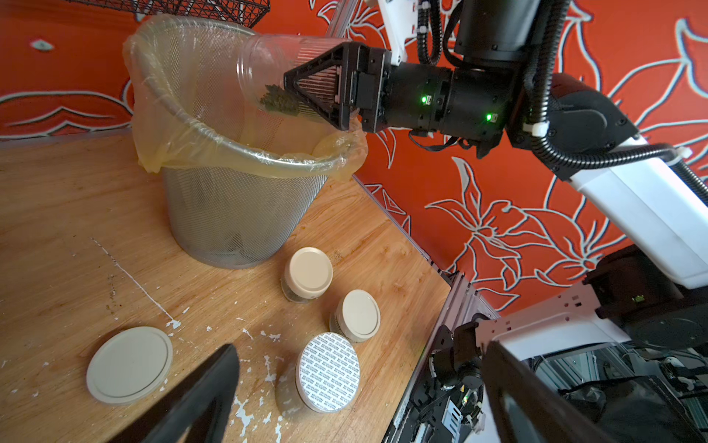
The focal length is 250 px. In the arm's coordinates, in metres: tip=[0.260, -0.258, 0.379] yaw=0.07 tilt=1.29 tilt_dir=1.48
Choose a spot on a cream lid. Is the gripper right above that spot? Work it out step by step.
Cream lid: at (308, 268)
Spot straight below the gripper: (224, 440)
Offset right in the picture ≈ 0.052 m
Offset up in the picture ≈ 0.210 m
Picture right, in the arm's axes = (cos(yaw), sin(yaw)) = (cos(0.07), sin(0.07)) = (0.998, 0.070)
Picture up, in the arm's axes = (-sin(yaw), cos(yaw)) = (-0.070, 0.998)
Move = offset right × picture right + offset up × picture up = 0.052 × (0.998, 0.070) + 0.210 × (-0.070, 0.998) = (0.037, 0.213) m
Target = tip + move = (0.260, -0.258) + (0.037, 0.213) = (0.297, -0.045) m
Distance to move = √(0.037² + 0.213²) = 0.216 m
Lined up (within 0.02 m)? 0.216 ≥ 0.02, so no
